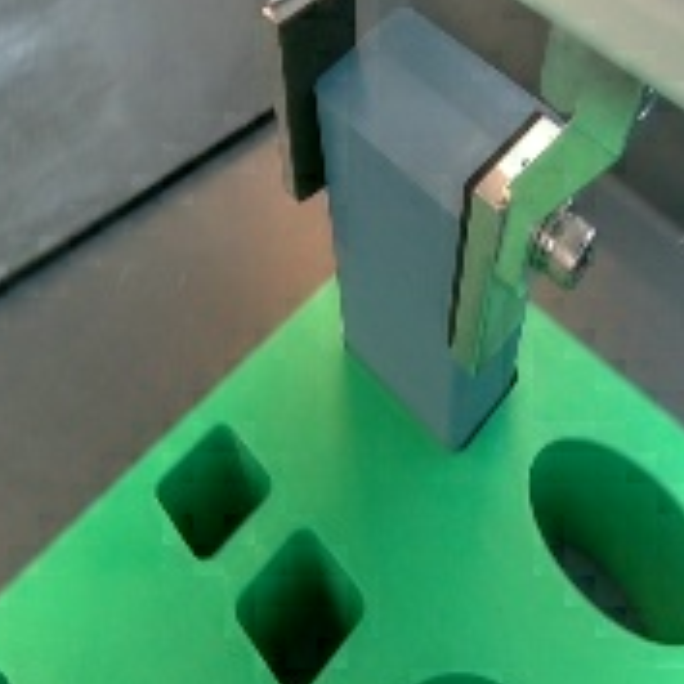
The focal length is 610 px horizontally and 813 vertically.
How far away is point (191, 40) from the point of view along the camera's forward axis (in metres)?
0.327

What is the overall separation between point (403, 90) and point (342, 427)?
0.268 ft

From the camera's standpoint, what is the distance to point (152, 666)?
0.511 ft

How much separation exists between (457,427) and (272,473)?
5.6 centimetres

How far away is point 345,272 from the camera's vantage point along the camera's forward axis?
170 millimetres

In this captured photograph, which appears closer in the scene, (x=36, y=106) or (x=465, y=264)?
(x=465, y=264)

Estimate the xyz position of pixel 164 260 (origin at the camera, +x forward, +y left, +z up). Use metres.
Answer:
(0.297, 0.086, 0.029)

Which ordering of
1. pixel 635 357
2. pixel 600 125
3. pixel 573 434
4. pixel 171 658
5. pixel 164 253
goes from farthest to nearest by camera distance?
pixel 164 253, pixel 635 357, pixel 573 434, pixel 171 658, pixel 600 125

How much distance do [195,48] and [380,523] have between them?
23.9cm

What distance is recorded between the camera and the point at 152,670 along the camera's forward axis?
6.11 inches

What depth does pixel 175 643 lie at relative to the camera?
0.519ft

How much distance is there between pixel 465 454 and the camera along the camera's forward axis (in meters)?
0.180

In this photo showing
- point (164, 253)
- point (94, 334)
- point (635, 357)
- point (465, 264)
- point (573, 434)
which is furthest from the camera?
point (164, 253)

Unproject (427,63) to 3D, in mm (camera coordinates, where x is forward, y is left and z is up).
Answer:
(140, -20, 48)

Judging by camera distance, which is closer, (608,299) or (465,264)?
(465,264)

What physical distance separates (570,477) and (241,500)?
0.112m

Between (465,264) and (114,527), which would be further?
(114,527)

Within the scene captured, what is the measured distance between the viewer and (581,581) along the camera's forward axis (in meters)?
0.206

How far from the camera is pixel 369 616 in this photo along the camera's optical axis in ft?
0.518

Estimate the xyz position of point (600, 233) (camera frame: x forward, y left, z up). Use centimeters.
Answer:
(28.9, -12.6, 4.0)

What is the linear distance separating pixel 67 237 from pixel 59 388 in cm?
6.5

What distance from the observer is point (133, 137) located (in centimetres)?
31.3

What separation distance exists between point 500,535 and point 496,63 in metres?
0.245
